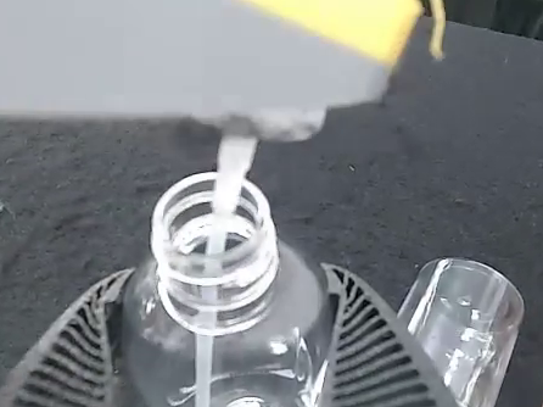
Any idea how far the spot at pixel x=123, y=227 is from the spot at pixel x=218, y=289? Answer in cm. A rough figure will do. 19 centimeters.
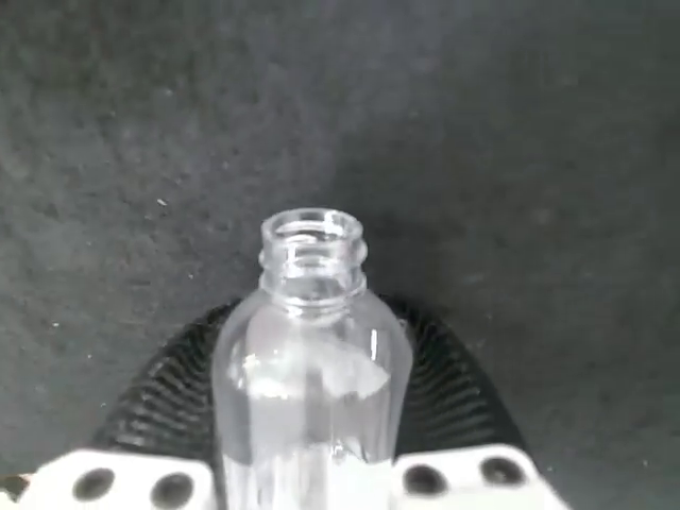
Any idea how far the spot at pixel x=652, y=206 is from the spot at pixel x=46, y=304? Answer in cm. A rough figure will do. 15 centimeters.
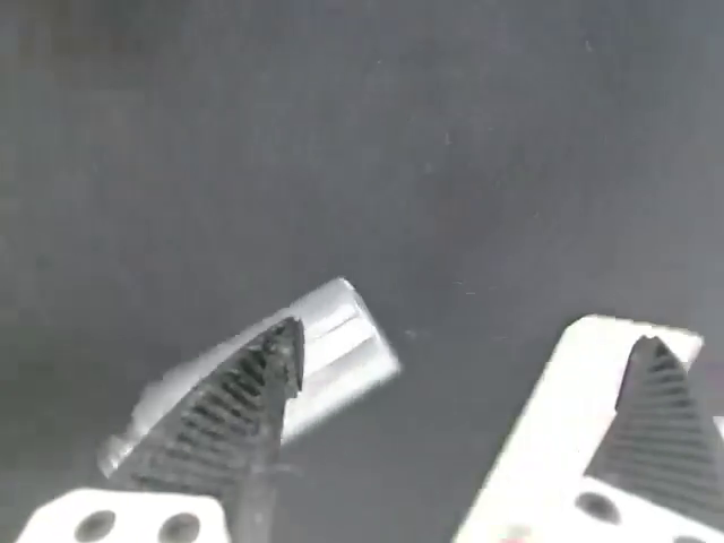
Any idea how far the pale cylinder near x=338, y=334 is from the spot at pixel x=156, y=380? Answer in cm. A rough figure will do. 8 centimeters.
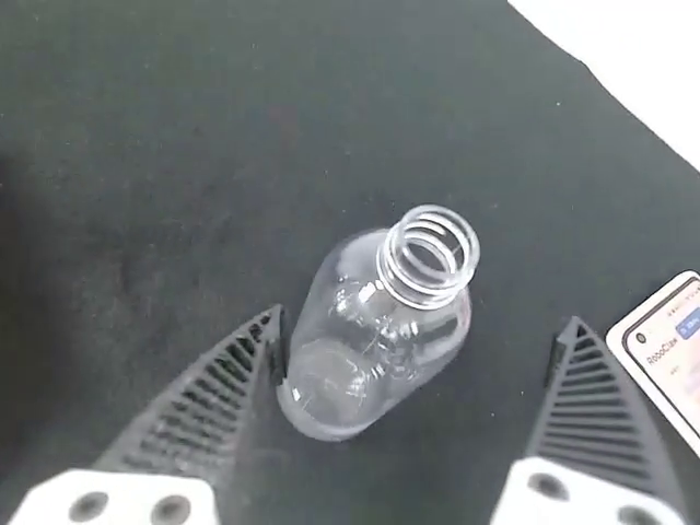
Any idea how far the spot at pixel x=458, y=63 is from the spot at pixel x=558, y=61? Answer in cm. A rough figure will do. 7 centimeters.
